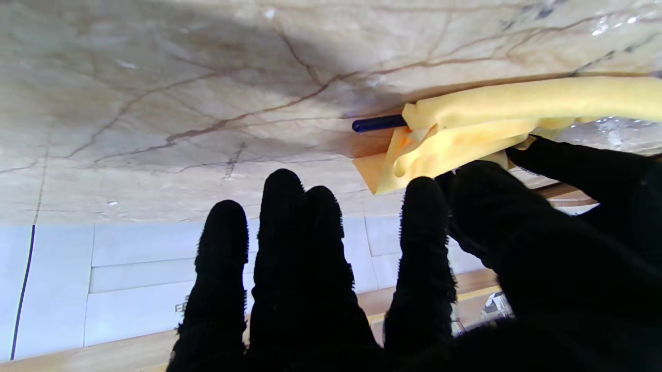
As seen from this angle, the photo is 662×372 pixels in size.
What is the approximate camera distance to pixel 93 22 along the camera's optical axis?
7.6 centimetres

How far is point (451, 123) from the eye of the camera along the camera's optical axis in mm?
119

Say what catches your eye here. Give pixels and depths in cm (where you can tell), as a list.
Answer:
- dark blue glass rod (377,123)
- cloth (465,135): 13.1 cm

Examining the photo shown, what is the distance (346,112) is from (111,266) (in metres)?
0.318

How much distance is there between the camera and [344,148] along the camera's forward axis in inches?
6.92

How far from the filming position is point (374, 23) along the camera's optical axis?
0.087 metres

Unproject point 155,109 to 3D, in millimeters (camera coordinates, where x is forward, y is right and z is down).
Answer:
(117, -73, -32)

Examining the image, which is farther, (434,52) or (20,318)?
(20,318)

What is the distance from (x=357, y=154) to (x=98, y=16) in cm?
14.3

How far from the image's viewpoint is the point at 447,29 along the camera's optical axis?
9.2 cm

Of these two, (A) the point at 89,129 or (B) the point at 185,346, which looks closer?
(B) the point at 185,346

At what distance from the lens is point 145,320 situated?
0.301 meters

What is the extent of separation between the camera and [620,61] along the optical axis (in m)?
0.119

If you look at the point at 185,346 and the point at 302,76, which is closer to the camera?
the point at 185,346

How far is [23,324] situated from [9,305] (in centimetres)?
2.2

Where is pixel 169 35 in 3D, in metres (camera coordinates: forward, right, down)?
(0.083, -0.047, -0.044)

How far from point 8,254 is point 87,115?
0.277 metres

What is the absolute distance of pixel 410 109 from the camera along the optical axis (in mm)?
124
